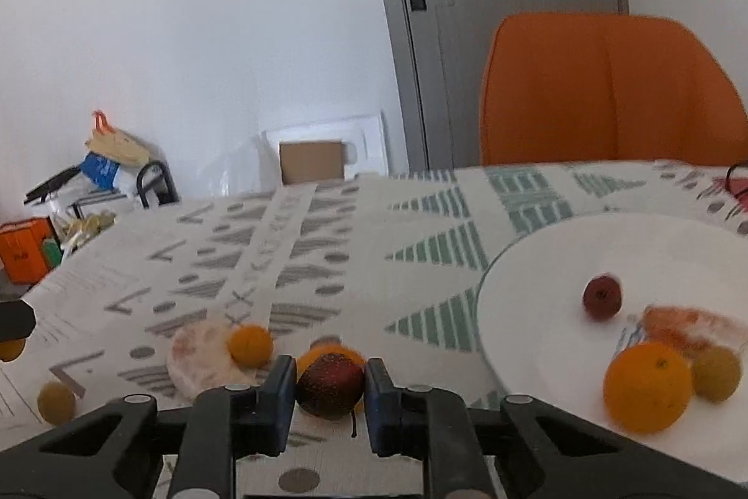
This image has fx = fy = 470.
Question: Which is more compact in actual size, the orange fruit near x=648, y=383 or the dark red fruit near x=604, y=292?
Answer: dark red fruit

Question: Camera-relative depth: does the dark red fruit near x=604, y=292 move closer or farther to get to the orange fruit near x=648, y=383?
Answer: closer

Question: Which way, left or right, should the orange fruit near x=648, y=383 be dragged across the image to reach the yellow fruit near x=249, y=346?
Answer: left

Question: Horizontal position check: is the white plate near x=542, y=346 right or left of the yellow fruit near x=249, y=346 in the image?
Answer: right

